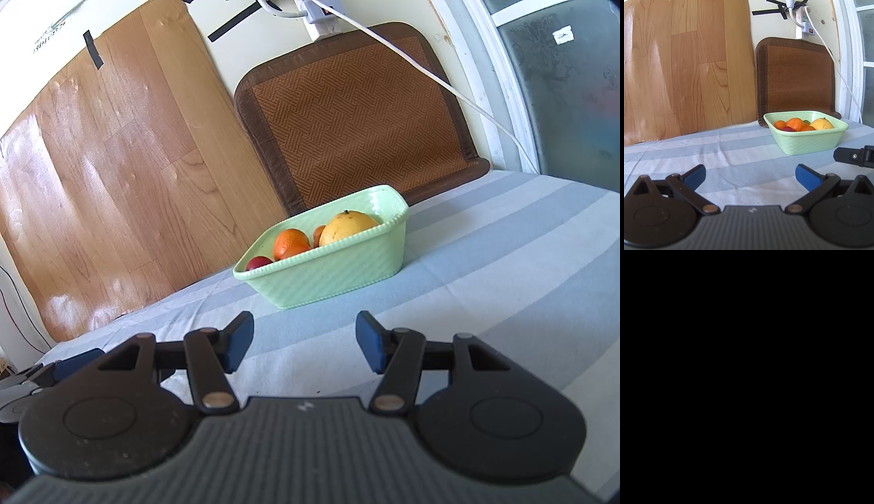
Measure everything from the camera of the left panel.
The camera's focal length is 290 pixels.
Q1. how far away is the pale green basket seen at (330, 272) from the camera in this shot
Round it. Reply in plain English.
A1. The estimated depth of the pale green basket seen at (330, 272) from the camera is 24 centimetres.

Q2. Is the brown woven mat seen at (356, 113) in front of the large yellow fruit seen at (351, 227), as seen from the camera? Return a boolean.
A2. false

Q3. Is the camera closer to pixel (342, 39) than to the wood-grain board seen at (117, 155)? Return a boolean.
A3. true

